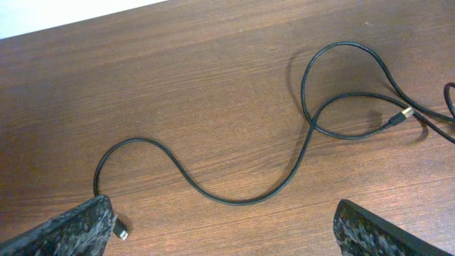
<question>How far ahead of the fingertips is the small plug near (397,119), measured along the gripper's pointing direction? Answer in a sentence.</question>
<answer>Looking down the gripper's axis, the fingertips are behind the small plug near (397,119) by 238 mm.</answer>
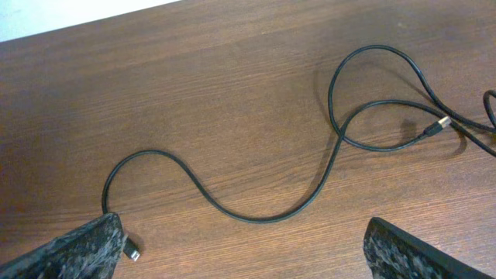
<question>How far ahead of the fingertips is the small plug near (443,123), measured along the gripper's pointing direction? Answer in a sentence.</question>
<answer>Looking down the gripper's axis, the fingertips are behind the small plug near (443,123) by 240 mm.</answer>
